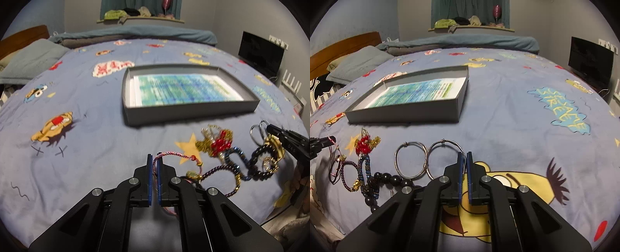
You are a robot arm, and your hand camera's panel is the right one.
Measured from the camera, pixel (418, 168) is 123 millimetres away.
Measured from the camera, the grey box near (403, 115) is 165 millimetres away.
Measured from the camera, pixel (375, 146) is 145 millimetres away.
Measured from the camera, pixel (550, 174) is 99 millimetres away.
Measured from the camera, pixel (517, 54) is 712 millimetres away.
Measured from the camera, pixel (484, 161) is 125 millimetres away.
